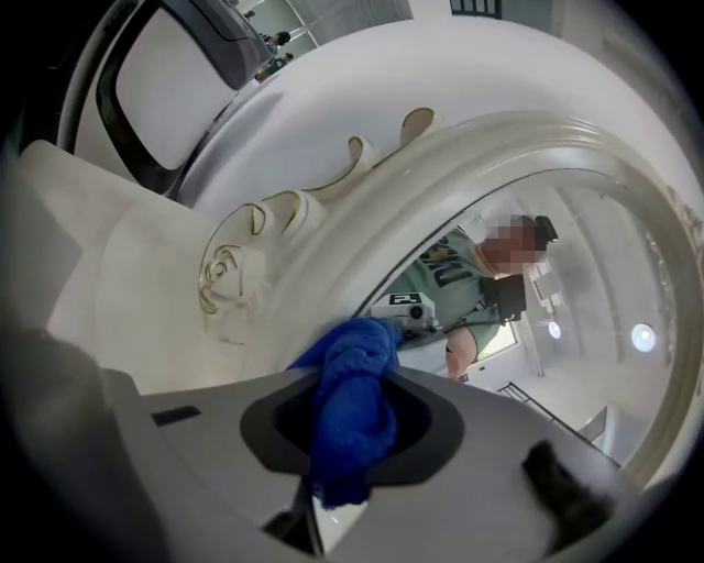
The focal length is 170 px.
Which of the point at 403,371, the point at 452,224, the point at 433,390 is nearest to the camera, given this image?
the point at 433,390

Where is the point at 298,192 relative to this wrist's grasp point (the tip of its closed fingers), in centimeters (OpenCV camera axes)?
(-3.9, -12.5, 1.8)

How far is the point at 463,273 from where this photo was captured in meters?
0.513

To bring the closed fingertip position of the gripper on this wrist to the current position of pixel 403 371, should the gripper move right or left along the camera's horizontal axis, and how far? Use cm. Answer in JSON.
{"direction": "right", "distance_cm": 3.4}

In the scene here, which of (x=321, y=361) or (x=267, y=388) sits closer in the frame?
(x=267, y=388)

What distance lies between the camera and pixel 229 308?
0.434 ft

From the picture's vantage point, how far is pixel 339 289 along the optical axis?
0.093 metres

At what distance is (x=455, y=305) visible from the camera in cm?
49.4

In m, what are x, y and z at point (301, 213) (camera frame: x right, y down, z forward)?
(-0.039, -0.049, 0.115)

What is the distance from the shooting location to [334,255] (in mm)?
91

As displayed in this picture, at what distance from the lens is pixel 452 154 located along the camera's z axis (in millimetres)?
77

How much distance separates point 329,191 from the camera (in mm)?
118

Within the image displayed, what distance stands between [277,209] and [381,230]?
10.8 centimetres

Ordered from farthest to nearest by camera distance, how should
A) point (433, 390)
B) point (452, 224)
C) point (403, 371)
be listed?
1. point (452, 224)
2. point (403, 371)
3. point (433, 390)

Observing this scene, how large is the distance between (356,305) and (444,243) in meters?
0.570

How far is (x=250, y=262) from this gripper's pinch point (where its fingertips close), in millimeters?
112

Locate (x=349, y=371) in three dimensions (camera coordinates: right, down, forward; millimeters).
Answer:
(-3, 45, 77)

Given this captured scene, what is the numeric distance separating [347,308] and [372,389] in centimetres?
4.9

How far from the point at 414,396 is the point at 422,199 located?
98 millimetres

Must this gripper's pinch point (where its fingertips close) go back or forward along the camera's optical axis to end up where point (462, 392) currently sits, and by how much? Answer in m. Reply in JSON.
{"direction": "back", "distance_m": 0.049}

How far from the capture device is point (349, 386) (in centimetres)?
7.2

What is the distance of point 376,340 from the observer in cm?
9.3

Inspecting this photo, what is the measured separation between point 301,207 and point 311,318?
0.081 m

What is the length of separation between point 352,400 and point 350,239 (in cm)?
8.0

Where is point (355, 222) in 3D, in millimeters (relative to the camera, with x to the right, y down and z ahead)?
(1, -31, 88)
